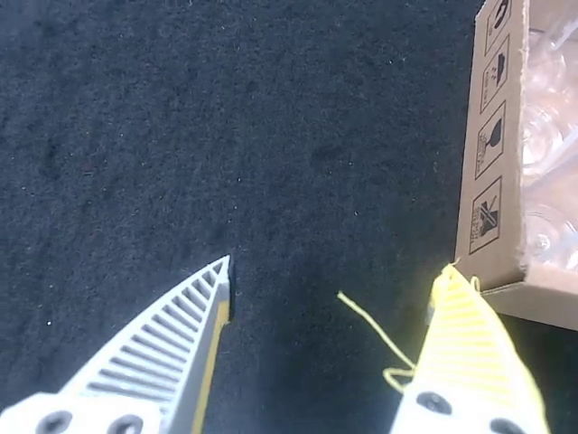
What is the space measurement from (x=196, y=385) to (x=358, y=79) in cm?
15.7

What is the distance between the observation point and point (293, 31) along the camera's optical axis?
0.208 metres

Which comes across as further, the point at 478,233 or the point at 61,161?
the point at 61,161

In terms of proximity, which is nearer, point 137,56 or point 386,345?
point 386,345

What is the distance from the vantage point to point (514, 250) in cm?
11.6

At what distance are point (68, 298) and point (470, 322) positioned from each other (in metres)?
0.140

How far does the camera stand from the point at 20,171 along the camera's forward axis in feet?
0.582

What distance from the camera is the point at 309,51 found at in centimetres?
20.3

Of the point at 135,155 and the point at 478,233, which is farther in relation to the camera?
the point at 135,155

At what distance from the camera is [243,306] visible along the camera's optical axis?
0.159 metres

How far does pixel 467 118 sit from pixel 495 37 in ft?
0.115

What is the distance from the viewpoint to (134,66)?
19.8 cm

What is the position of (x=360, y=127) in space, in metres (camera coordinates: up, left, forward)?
(0.038, -0.038, 0.188)

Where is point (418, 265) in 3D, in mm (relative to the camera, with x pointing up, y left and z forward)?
(-22, -56, 165)

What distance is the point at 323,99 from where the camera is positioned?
19.3cm

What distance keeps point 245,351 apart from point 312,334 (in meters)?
0.026

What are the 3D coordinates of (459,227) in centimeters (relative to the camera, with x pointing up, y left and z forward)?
(-0.7, -7.4, 16.9)

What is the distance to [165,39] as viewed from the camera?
20.5 cm

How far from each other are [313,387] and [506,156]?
10.3 centimetres

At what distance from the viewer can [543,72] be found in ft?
0.639

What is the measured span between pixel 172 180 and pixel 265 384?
9.1cm
